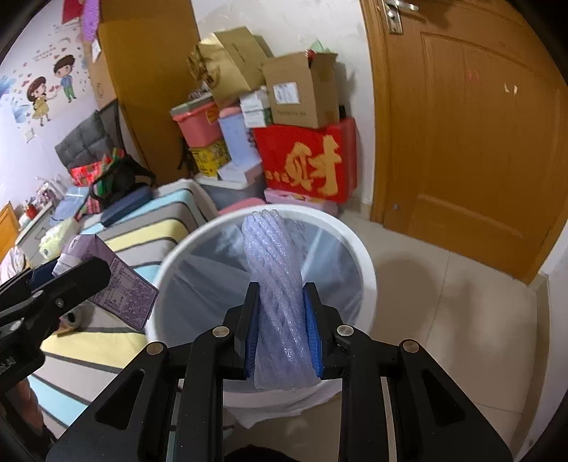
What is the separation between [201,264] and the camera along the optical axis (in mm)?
283

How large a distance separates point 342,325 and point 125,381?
0.084 meters

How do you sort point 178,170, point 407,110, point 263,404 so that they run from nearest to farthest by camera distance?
1. point 263,404
2. point 407,110
3. point 178,170

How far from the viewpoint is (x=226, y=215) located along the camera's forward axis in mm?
290

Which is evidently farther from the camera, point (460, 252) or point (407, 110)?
point (460, 252)

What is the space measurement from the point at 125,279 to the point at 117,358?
0.143m

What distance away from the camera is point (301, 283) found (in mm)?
113

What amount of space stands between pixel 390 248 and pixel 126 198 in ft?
3.070

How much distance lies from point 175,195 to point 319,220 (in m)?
0.302

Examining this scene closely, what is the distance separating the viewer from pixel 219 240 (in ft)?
0.960

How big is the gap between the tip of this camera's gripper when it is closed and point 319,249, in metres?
0.151

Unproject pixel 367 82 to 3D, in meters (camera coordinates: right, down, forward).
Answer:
(0.311, -0.535, 0.580)

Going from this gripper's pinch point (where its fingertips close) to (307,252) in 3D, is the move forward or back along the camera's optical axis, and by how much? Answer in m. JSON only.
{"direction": "forward", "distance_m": 0.167}

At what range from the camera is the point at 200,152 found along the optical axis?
1.016 metres

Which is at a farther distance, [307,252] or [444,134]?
[444,134]

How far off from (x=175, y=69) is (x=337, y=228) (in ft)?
3.983

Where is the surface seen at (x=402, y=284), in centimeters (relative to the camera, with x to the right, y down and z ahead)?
(45.9, 18.1, 70.7)

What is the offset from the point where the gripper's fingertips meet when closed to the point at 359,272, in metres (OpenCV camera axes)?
(0.074, -0.002, 0.062)

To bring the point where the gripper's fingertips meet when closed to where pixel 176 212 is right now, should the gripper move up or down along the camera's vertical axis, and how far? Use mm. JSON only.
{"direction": "up", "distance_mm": 77}

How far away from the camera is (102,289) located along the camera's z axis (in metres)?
0.087

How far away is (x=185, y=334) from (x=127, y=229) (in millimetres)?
262

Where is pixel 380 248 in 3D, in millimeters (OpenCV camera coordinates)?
(425, 56, 848)

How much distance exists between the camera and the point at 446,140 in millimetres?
504

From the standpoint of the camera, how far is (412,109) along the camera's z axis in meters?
0.520

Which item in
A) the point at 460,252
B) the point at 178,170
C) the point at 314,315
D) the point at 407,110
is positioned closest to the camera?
the point at 314,315

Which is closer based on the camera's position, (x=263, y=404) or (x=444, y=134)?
(x=263, y=404)

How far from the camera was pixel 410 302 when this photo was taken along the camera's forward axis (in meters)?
0.646
